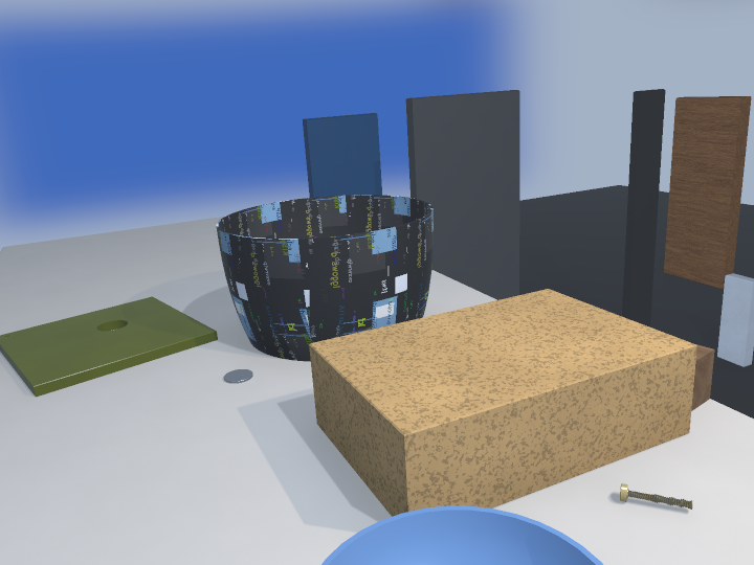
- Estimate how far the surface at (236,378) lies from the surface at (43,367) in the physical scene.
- 7 inches
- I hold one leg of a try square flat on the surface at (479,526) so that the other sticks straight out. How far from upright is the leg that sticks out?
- 69°
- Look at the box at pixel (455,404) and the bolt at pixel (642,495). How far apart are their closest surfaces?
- 1 inch
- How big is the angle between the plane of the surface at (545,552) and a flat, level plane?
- 63°
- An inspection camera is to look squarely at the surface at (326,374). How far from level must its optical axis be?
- 0°
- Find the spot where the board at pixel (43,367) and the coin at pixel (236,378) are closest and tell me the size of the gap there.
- 3 inches
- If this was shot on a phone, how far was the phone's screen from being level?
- 73°
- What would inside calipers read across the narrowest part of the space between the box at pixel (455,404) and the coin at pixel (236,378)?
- 4 inches
